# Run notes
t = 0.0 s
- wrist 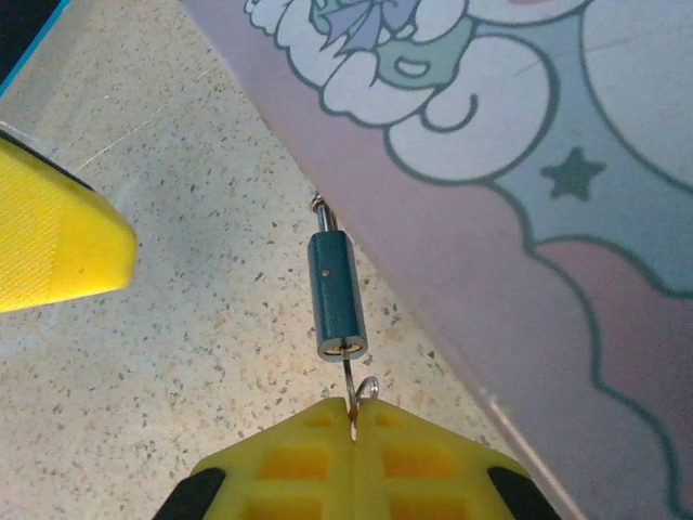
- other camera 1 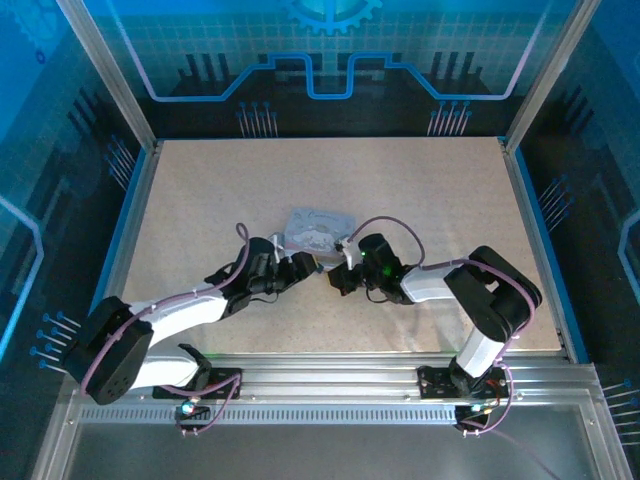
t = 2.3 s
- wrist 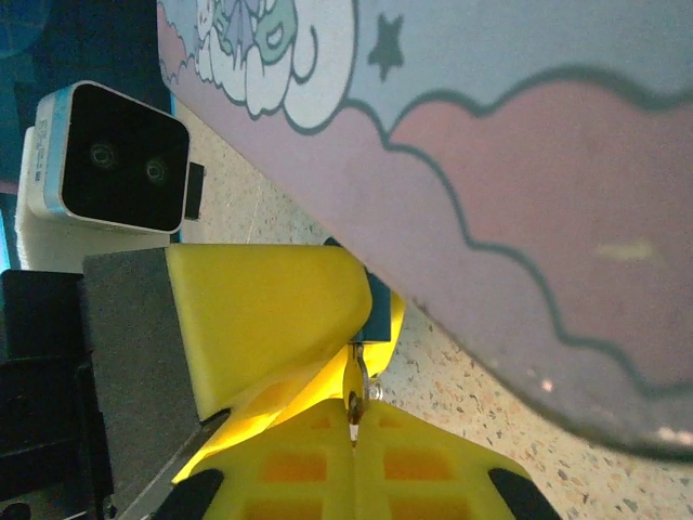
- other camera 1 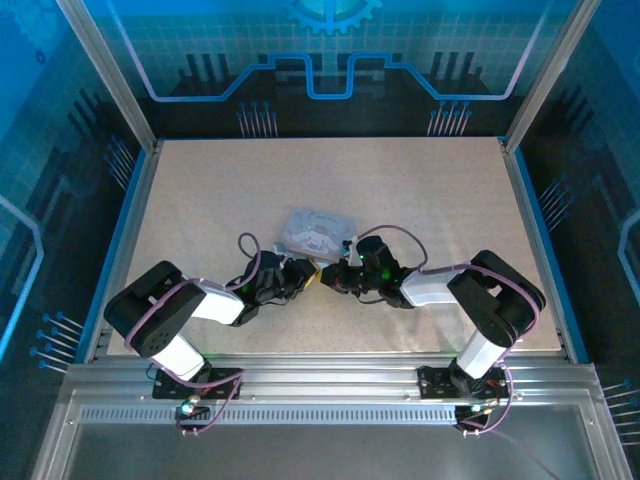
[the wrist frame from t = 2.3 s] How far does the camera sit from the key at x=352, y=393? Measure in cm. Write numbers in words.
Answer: nine centimetres
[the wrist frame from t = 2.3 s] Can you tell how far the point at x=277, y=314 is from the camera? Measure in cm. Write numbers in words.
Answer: eight centimetres
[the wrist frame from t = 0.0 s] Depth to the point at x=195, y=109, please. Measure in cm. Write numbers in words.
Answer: twenty-three centimetres
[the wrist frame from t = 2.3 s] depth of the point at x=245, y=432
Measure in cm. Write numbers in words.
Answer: nine centimetres
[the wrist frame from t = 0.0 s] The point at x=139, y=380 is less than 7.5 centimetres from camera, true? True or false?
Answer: false
